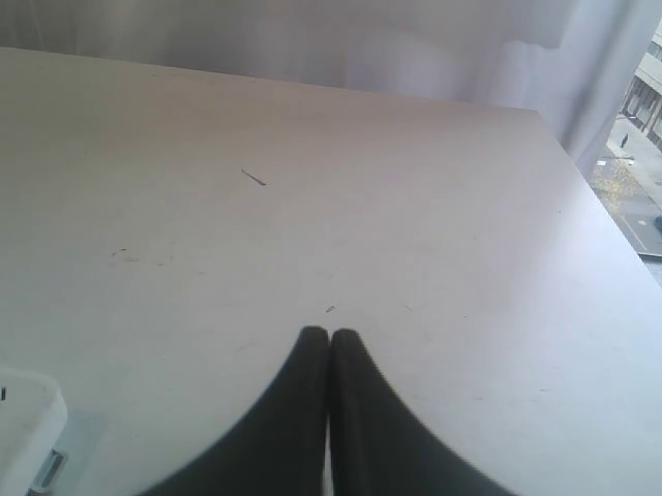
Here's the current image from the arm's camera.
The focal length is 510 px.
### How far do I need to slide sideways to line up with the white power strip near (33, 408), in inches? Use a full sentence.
The lateral offset of the white power strip near (33, 408) from the gripper fingertips is 5.4 inches left.

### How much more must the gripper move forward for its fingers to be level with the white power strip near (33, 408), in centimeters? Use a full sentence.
Ignoring sideways offset, the white power strip near (33, 408) is ahead of the fingertips along the tool axis by 9.8 centimeters.

